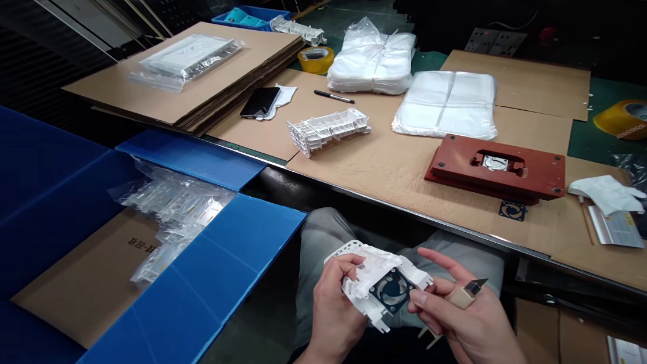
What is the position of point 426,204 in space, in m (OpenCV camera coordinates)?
(0.197, 0.056, 0.327)

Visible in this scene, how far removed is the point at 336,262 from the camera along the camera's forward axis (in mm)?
227

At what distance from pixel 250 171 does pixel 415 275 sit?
468 millimetres

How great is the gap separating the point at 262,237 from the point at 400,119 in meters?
0.448

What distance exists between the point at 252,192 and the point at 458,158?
117.3 cm

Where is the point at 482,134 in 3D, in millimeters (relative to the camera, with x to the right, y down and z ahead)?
(357, -145, 370)

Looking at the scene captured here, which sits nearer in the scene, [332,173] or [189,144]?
[332,173]

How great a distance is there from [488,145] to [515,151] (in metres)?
0.047

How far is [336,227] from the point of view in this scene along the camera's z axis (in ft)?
1.719

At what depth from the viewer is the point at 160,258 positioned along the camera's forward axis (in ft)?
1.813

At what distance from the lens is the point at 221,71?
59.9cm

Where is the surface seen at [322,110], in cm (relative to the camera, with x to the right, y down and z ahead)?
(0.2, -25.4, 52.7)

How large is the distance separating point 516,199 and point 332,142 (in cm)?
41.2

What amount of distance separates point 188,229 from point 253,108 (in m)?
0.470

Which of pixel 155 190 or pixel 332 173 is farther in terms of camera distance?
pixel 155 190

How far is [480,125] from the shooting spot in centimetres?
38.5

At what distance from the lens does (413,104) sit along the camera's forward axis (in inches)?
18.04

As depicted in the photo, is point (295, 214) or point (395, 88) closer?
point (295, 214)

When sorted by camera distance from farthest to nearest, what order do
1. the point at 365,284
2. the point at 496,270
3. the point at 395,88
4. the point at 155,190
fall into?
1. the point at 155,190
2. the point at 395,88
3. the point at 496,270
4. the point at 365,284

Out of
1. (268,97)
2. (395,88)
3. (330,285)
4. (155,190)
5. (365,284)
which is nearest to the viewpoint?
(365,284)

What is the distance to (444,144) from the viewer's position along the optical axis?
33.0cm

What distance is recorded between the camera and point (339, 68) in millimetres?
514

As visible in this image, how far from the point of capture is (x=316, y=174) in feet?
1.378
